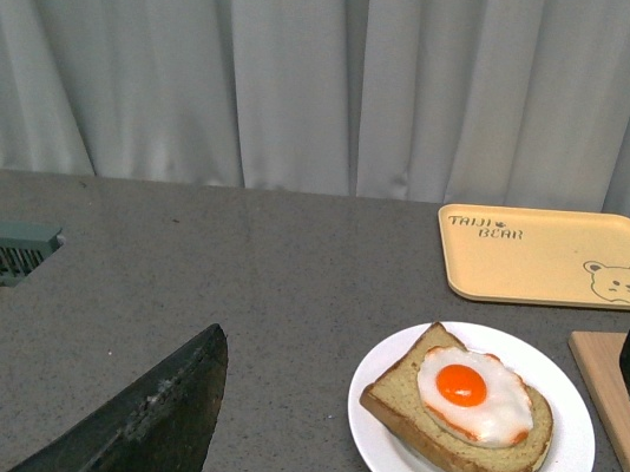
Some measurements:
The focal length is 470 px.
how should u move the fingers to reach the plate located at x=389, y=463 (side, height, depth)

0.0 centimeters left, 23.8 centimeters down and 14.4 centimeters forward

